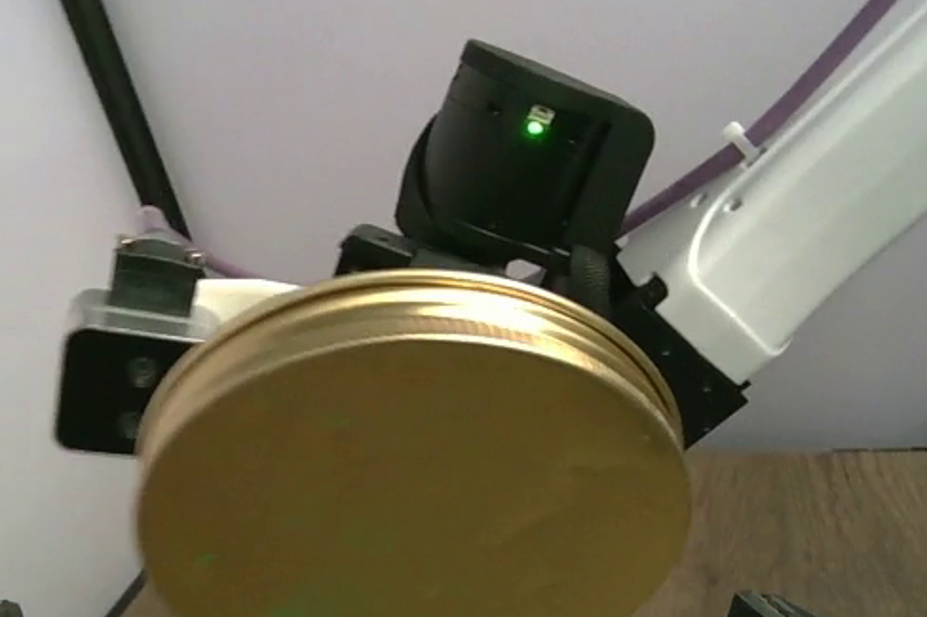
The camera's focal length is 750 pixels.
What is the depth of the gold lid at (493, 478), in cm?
10.8
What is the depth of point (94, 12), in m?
0.719
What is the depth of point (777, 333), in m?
0.257
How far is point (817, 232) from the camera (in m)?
0.248
